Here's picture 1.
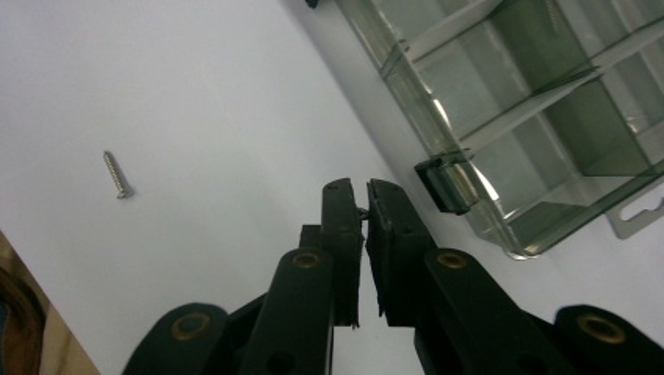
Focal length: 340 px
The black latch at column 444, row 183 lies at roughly 144 mm from the camera.
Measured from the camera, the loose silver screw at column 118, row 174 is 163 mm away.
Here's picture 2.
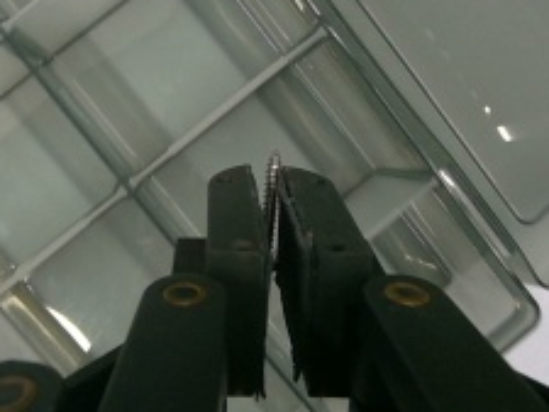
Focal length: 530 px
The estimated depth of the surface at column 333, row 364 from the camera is 75 mm.
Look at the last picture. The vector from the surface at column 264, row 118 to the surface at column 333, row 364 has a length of 108 mm.
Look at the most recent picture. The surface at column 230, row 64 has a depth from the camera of 167 mm.
